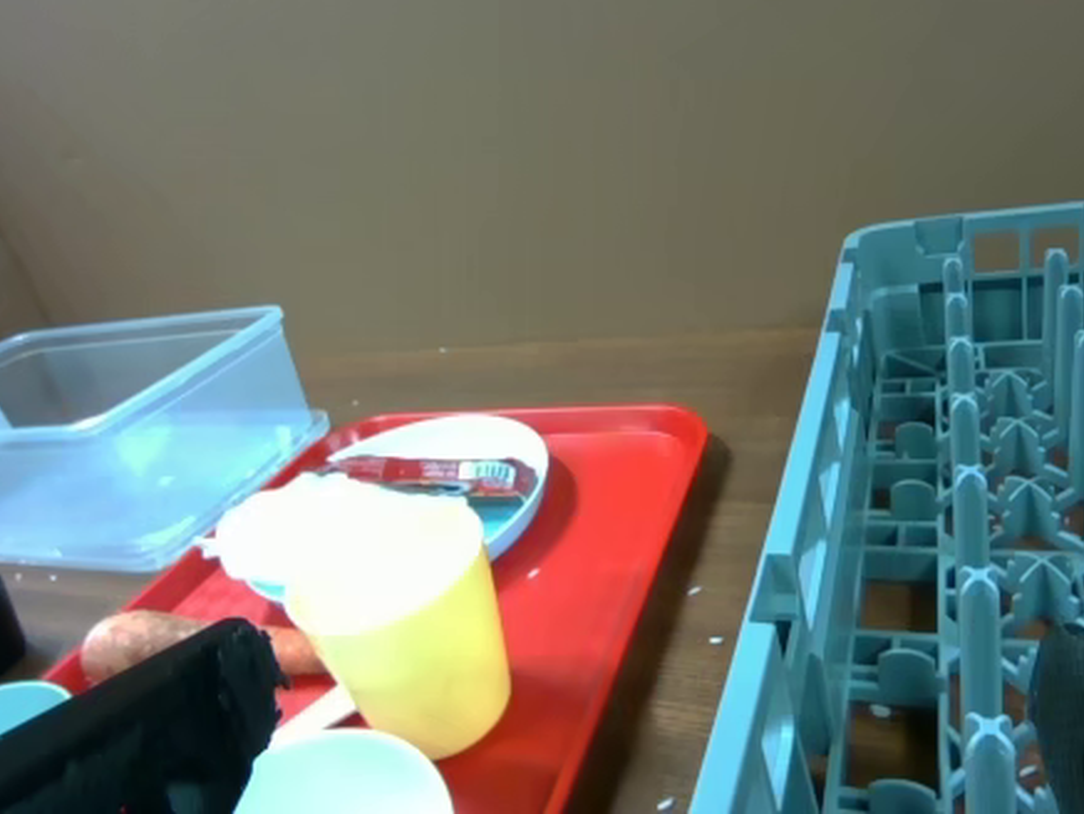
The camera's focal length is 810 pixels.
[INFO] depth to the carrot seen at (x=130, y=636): 0.385 metres
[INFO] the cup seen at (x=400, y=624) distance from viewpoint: 0.280 metres
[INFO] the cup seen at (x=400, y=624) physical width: 0.064 metres
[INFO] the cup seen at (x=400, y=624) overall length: 0.097 metres
